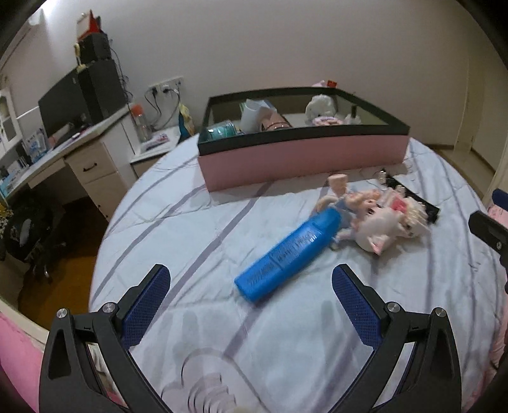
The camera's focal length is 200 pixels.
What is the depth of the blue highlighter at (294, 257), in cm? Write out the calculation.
Physical span ≈ 2.5 cm
Edge pixels: (281, 241), (302, 268)
Span in the image = √((302 - 281)² + (268 - 241)²) = 34 px
Distance = focal length × physical span / span in the image = 200 × 2.5 / 34 = 14.7 cm
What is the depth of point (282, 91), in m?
0.343
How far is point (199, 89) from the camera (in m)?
1.067
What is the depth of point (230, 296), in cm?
12.4
